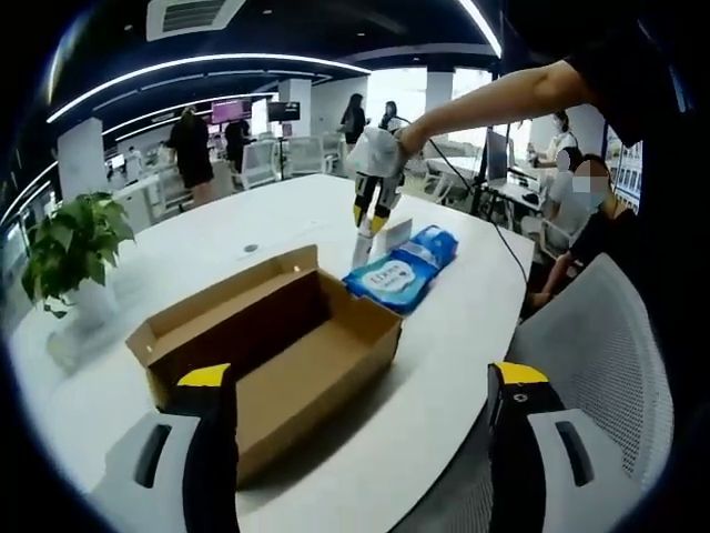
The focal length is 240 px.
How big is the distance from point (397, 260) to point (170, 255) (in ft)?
2.108

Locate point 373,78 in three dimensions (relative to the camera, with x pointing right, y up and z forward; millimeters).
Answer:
(242, 4763, 4618)

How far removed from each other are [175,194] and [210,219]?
2.373 meters

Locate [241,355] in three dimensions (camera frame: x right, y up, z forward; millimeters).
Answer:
(-168, -125, 272)

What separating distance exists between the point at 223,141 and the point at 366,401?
3660 millimetres

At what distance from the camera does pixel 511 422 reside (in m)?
0.056

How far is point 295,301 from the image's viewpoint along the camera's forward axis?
0.327 metres

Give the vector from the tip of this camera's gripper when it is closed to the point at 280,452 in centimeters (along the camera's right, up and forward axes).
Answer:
(-8.1, -13.8, 4.3)

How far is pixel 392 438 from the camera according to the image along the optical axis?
219 mm

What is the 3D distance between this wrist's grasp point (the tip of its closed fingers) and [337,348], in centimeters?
22.0

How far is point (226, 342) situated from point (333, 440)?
178 mm

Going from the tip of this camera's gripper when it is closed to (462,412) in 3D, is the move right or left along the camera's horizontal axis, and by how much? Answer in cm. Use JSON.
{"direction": "right", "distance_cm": 13.0}

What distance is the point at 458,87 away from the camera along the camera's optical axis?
370.2 centimetres

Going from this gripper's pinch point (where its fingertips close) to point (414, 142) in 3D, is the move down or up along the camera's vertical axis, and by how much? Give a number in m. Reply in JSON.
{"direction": "up", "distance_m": 0.252}

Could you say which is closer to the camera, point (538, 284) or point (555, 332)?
point (555, 332)

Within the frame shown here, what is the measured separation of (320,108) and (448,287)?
7.181 m

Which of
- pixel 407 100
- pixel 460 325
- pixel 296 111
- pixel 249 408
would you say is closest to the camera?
pixel 249 408

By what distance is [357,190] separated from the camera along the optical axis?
0.423 meters

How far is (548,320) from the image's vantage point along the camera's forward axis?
11.11 inches

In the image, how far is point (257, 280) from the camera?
42.5 cm

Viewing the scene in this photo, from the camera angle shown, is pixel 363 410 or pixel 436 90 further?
pixel 436 90

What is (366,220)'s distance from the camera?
44.5 centimetres

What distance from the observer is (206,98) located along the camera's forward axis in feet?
12.824

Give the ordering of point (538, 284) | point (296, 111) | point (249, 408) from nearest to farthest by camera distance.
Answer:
point (249, 408) → point (538, 284) → point (296, 111)

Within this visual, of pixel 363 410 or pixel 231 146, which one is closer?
pixel 363 410

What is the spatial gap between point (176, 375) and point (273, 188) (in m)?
1.012

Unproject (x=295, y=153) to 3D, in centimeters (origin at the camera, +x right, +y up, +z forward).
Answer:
(-93.6, 151.7, 287.3)
